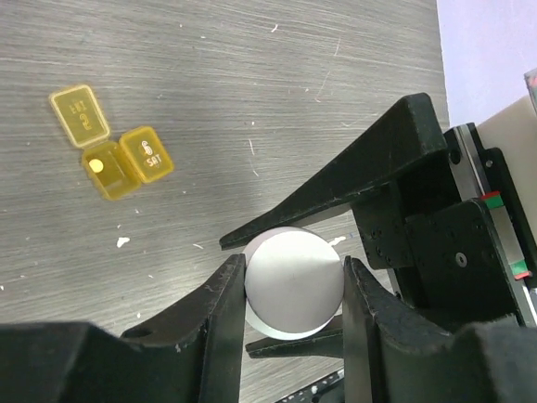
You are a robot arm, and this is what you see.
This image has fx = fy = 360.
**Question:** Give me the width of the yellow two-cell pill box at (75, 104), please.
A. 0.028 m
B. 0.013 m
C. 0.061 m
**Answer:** A.

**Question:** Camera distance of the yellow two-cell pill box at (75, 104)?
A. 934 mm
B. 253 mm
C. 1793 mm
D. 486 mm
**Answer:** B.

